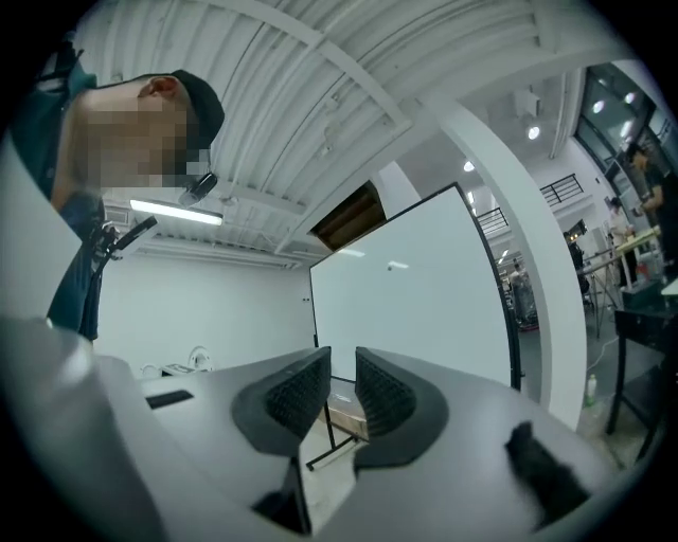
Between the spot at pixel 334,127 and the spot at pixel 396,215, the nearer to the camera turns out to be the spot at pixel 396,215.
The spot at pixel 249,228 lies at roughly 8 feet from the camera.
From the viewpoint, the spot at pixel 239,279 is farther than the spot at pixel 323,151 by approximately 4 feet.
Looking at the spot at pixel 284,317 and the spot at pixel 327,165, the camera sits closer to the spot at pixel 327,165.
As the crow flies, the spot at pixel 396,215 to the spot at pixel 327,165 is 4 feet.
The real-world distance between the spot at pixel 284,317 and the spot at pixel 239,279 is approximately 4 feet.
